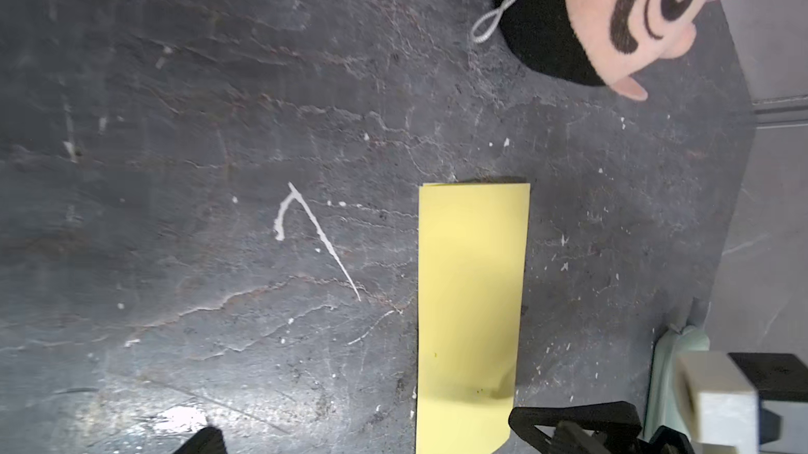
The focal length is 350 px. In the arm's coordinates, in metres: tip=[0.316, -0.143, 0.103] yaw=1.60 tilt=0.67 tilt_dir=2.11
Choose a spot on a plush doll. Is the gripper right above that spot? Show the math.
Plush doll: pixel (592, 17)
Spot straight below the gripper: (277, 337)
Error right in the picture ≈ 0.140 m
Error up in the picture ≈ 0.143 m
Picture right, in the arm's axes = (cos(yaw), sin(yaw)) = (cos(1.60), sin(1.60)) = (-0.029, 1.000)
Picture up, in the arm's axes = (-sin(yaw), cos(yaw)) = (-1.000, -0.029)
Move = error right * picture right + error up * picture up = 0.140 * (-0.029, 1.000) + 0.143 * (-1.000, -0.029) = (-0.147, 0.136) m
New position = tip + move = (0.316, -0.143) + (-0.147, 0.136) = (0.169, -0.007) m
Length of the move = sqrt((-0.147)^2 + 0.136^2) = 0.200 m
Lined up (within 0.02 m)? 0.200 >= 0.02, so no
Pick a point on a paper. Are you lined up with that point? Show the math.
Paper: pixel (471, 218)
Spot straight below the gripper: (277, 337)
Error right in the picture ≈ 0.129 m
Error up in the picture ≈ 0.048 m
Picture right, in the arm's axes = (cos(yaw), sin(yaw)) = (cos(1.60), sin(1.60)) = (-0.029, 1.000)
Picture up, in the arm's axes = (-sin(yaw), cos(yaw)) = (-1.000, -0.029)
Move = error right * picture right + error up * picture up = 0.129 * (-0.029, 1.000) + 0.048 * (-1.000, -0.029) = (-0.052, 0.128) m
New position = tip + move = (0.316, -0.143) + (-0.052, 0.128) = (0.264, -0.015) m
Length of the move = sqrt((-0.052)^2 + 0.128^2) = 0.138 m
Lined up (within 0.02 m)? 0.138 >= 0.02, so no
